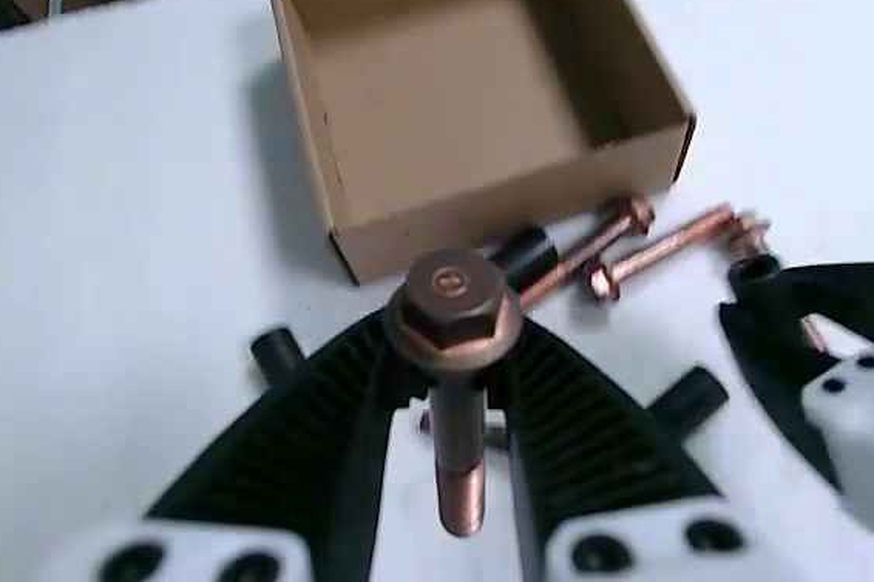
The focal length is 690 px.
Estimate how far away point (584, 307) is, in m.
0.30
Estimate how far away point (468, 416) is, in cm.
12.8
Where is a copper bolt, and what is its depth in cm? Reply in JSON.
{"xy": [456, 374], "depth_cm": 11.6}
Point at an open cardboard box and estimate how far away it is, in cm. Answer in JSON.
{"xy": [470, 90], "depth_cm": 37.5}
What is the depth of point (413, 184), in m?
0.35
